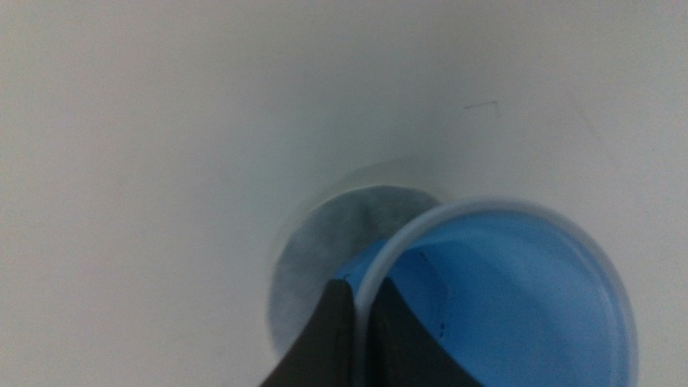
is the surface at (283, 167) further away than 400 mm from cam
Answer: Nope
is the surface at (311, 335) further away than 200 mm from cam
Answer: Nope
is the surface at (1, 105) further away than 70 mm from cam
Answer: Yep
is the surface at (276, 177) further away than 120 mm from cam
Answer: Yep
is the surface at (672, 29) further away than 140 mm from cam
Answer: Yep
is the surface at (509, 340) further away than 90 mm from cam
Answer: Yep
